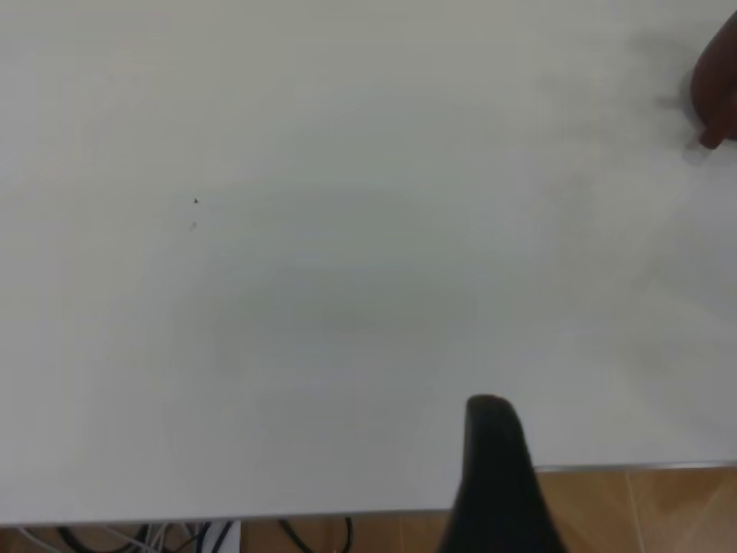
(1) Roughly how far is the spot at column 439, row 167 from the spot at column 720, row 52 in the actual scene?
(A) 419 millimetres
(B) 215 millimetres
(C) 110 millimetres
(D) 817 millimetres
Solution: B
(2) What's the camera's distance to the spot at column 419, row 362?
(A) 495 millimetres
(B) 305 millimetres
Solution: A
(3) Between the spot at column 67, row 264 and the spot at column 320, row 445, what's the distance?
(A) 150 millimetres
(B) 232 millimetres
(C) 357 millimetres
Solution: B
